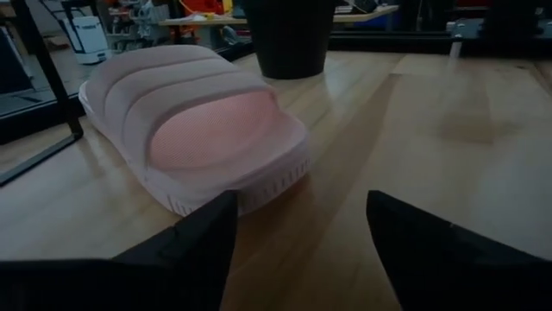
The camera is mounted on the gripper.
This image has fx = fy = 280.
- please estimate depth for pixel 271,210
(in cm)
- About 15.1 centimetres
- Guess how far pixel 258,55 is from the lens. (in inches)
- About 14.9 inches
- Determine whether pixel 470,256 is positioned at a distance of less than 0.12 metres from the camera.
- Yes
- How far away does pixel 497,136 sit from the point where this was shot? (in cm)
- About 20.0 centimetres
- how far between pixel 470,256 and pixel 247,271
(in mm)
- About 85 millimetres
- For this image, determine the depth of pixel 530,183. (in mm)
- About 157 millimetres
